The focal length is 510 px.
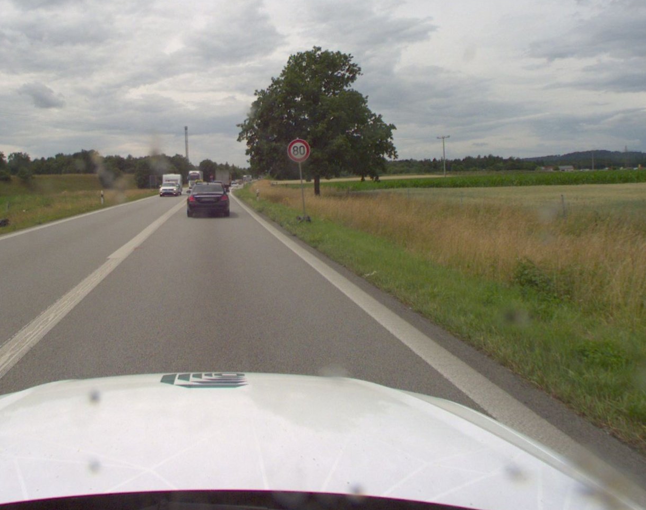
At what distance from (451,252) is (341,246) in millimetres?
2181

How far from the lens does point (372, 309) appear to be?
21.2ft

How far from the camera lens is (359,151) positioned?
124 ft

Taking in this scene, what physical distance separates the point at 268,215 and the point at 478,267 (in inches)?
491

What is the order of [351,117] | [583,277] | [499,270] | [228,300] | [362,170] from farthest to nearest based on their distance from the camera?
[362,170]
[351,117]
[499,270]
[583,277]
[228,300]

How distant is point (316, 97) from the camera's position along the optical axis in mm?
40241

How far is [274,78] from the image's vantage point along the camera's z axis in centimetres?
3745

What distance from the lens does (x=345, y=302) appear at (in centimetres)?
670

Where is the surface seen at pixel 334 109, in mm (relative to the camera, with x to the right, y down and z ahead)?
(722, -10154, 36735)

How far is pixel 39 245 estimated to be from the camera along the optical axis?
1148 cm

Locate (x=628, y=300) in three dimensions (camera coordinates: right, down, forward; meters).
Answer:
(3.33, 0.44, 7.04)

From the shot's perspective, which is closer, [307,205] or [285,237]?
[285,237]

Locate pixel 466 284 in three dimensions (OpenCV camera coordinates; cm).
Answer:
(189, 36, 800)

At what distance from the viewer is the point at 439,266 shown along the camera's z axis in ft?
34.4

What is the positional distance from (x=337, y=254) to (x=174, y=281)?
3715mm

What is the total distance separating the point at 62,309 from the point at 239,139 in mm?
35051

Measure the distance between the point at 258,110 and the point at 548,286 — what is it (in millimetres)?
33782

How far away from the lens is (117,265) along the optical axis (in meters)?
9.02

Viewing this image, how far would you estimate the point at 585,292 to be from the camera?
806 centimetres

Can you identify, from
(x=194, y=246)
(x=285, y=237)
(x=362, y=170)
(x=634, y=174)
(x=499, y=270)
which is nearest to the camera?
(x=499, y=270)

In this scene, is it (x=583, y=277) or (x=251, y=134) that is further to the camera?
(x=251, y=134)

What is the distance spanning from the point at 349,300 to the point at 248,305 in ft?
4.10

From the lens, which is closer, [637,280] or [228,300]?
[228,300]
